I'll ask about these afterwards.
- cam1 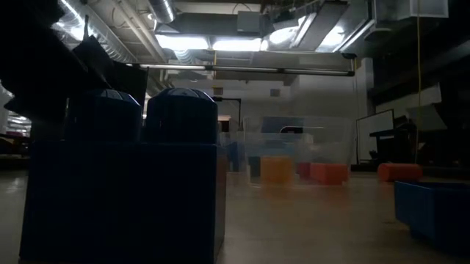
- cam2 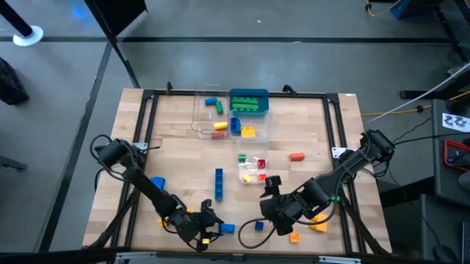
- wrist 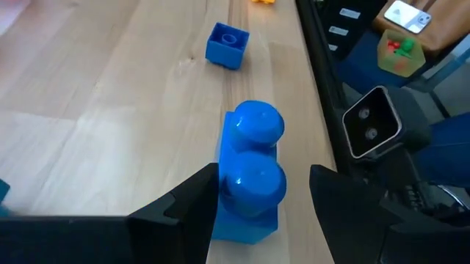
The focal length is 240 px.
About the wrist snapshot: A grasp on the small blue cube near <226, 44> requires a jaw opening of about 33 millimetres.
